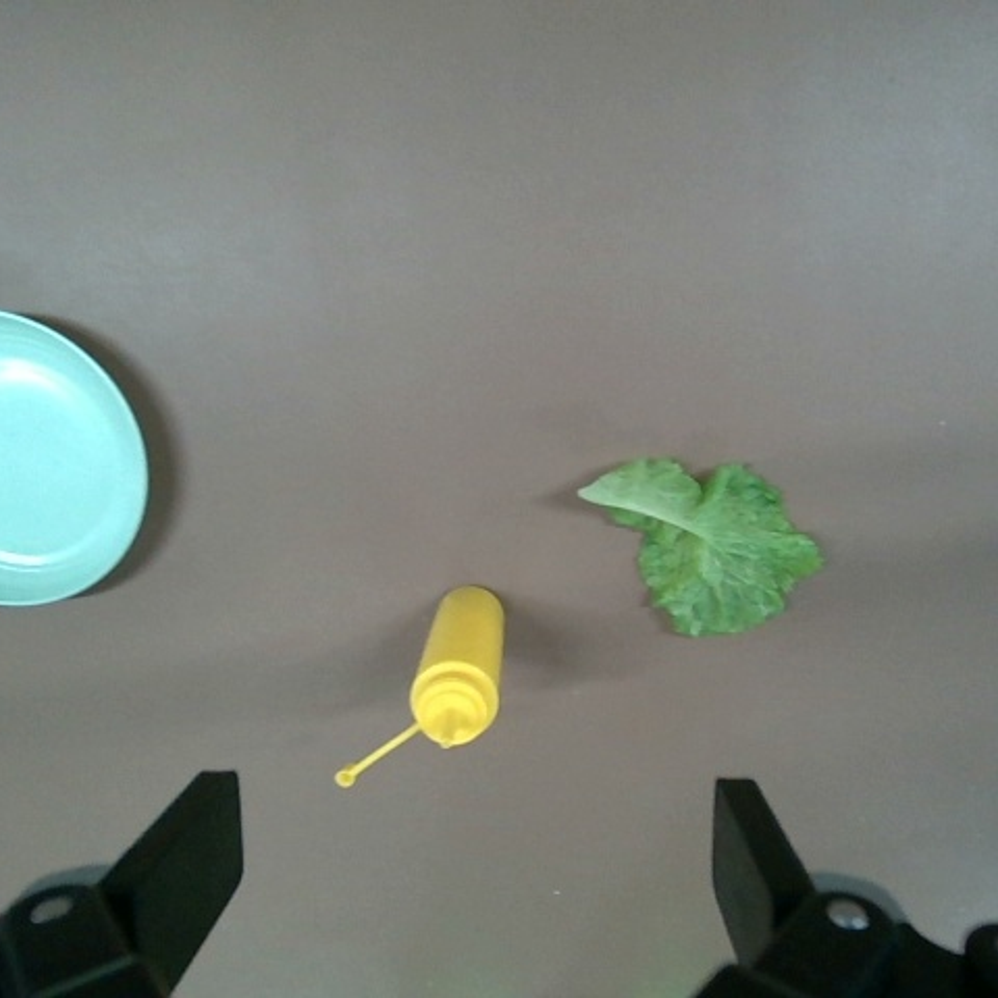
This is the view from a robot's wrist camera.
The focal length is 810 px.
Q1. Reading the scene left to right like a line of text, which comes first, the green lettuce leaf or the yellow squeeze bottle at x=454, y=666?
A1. the yellow squeeze bottle

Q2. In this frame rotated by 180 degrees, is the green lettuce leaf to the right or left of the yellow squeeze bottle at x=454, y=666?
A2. left

